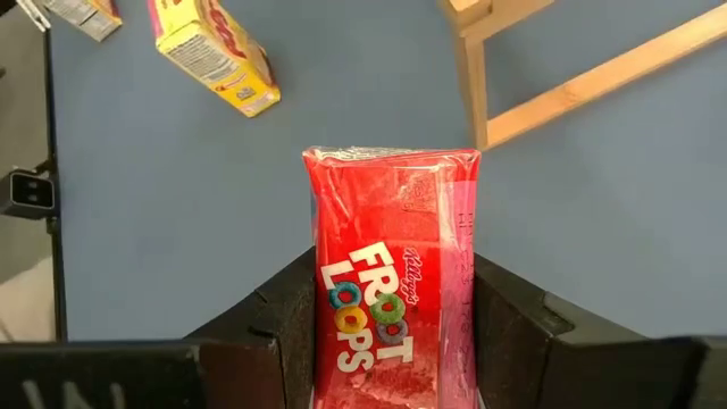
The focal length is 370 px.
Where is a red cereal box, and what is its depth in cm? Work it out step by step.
Position in the image: (394, 193)
Edge pixels: (317, 278), (473, 278)
Apparent size = 473 - 317 = 156 px
Physical size ≈ 3.7 cm
Distance from the camera = focal length * physical size / apparent size = 370 * 3.7 / 156 = 8.8 cm
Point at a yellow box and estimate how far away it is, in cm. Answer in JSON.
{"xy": [202, 40], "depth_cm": 29.8}
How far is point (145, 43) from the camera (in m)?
0.533
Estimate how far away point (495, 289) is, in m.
0.077
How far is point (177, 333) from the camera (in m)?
0.373
